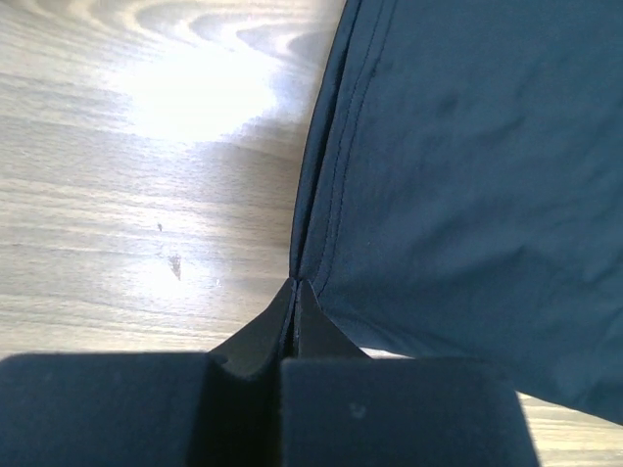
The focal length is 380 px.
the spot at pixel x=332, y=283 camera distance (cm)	24
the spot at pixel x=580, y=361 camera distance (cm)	27
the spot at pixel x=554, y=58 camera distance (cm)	23
